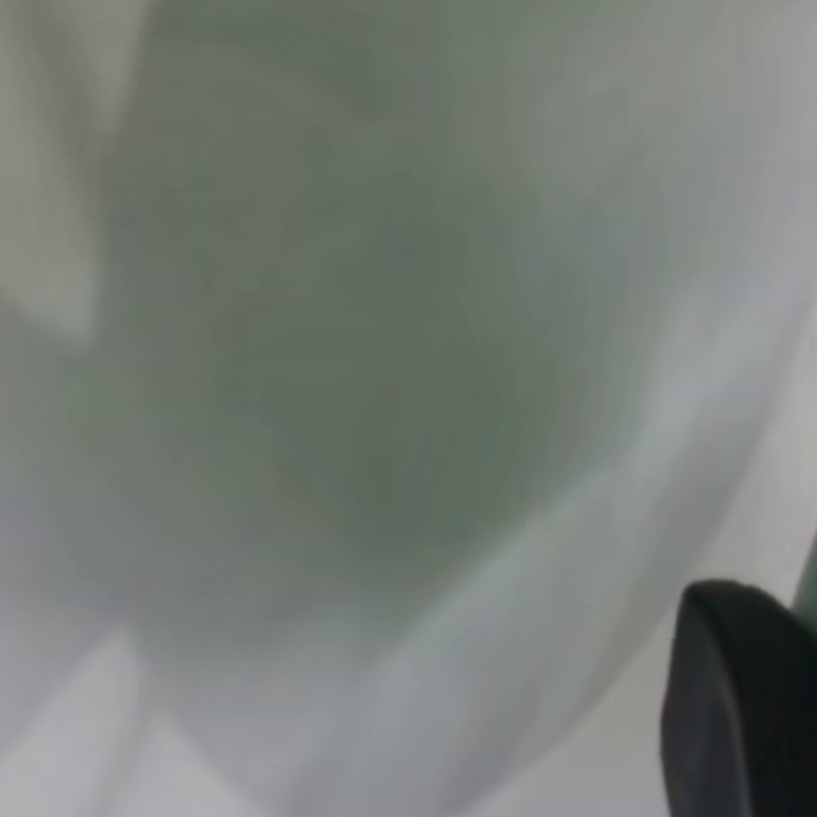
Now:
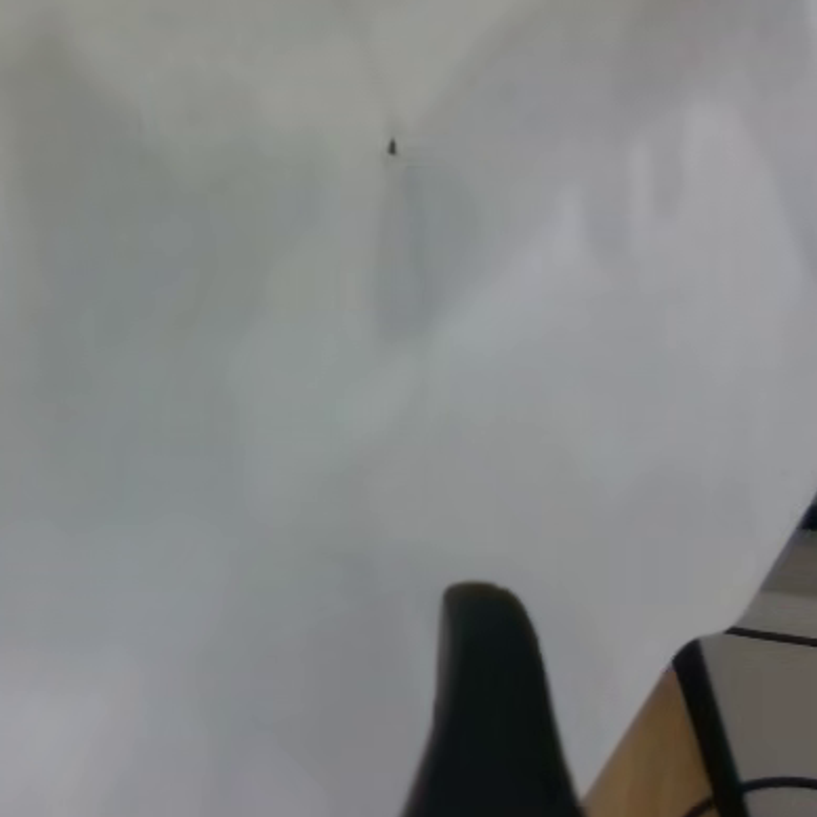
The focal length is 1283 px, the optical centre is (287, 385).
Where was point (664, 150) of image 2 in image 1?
out of view
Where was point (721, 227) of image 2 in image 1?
out of view
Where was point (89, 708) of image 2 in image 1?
[388, 673]
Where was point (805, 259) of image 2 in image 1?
out of view
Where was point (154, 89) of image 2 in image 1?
out of view
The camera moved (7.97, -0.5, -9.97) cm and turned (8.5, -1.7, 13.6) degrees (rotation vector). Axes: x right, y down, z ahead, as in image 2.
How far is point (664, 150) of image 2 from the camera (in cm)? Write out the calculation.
In image 1: out of view, so can't triangulate
Estimated depth ≈ 49.6 cm
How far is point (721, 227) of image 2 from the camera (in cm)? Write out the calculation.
In image 1: out of view, so can't triangulate
Estimated depth ≈ 53.5 cm
